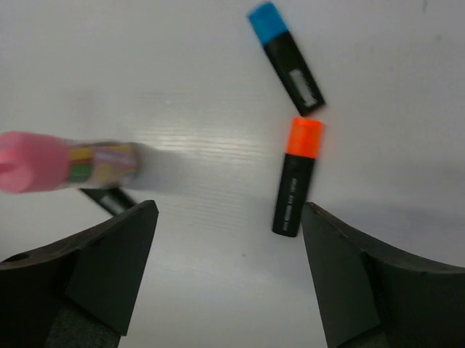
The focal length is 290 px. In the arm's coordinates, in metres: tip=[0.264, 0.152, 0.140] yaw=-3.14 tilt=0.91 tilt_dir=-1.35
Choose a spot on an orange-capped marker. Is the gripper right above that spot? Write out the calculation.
Orange-capped marker: pixel (301, 156)
Spot straight below the gripper: (268, 194)
Offset right in the image ≈ 0.031 m
Offset up in the image ≈ 0.034 m
Image right, in the arm's axes = (cos(yaw), sin(yaw)) = (cos(-3.14), sin(-3.14)) = (-1.000, -0.002)
Image up, in the arm's axes = (-sin(yaw), cos(yaw)) = (0.002, -1.000)
Move = offset right × image right + offset up × image up = 0.031 × (-1.000, -0.002) + 0.034 × (0.002, -1.000) = (-0.031, -0.034) m
Target = tip + move = (0.264, 0.152) + (-0.031, -0.034) = (0.233, 0.118) m
Distance to move = √((-0.031)² + (-0.034)²) = 0.046 m
Lined up (within 0.02 m)? 0.046 ≥ 0.02, so no
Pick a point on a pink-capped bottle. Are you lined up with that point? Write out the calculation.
Pink-capped bottle: pixel (38, 162)
Spot straight below the gripper: (268, 194)
Offset right in the image ≈ -0.130 m
Offset up in the image ≈ 0.025 m
Image right, in the arm's axes = (cos(yaw), sin(yaw)) = (cos(-3.14), sin(-3.14)) = (-1.000, -0.002)
Image up, in the arm's axes = (-sin(yaw), cos(yaw)) = (0.002, -1.000)
Move = offset right × image right + offset up × image up = -0.130 × (-1.000, -0.002) + 0.025 × (0.002, -1.000) = (0.130, -0.025) m
Target = tip + move = (0.264, 0.152) + (0.130, -0.025) = (0.394, 0.127) m
Distance to move = √(0.130² + (-0.025)²) = 0.132 m
Lined up (within 0.02 m)? 0.132 ≥ 0.02, so no
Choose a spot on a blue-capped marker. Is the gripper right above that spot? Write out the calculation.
Blue-capped marker: pixel (270, 28)
Spot straight below the gripper: (268, 194)
Offset right in the image ≈ 0.005 m
Offset up in the image ≈ 0.146 m
Image right, in the arm's axes = (cos(yaw), sin(yaw)) = (cos(-3.14), sin(-3.14)) = (-1.000, -0.002)
Image up, in the arm's axes = (-sin(yaw), cos(yaw)) = (0.002, -1.000)
Move = offset right × image right + offset up × image up = 0.005 × (-1.000, -0.002) + 0.146 × (0.002, -1.000) = (-0.005, -0.146) m
Target = tip + move = (0.264, 0.152) + (-0.005, -0.146) = (0.259, 0.006) m
Distance to move = √((-0.005)² + (-0.146)²) = 0.146 m
Lined up (within 0.02 m)? 0.146 ≥ 0.02, so no
